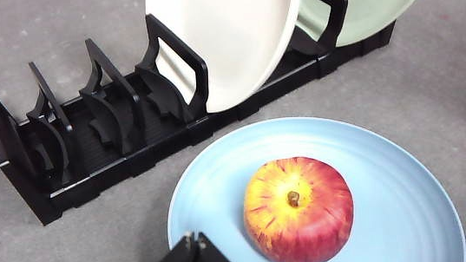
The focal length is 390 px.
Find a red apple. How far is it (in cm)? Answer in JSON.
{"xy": [298, 208], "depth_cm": 24.4}
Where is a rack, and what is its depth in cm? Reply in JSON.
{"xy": [73, 148], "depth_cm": 30.6}
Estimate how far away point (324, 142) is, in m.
0.340
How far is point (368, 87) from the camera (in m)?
0.398
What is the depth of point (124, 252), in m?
0.307
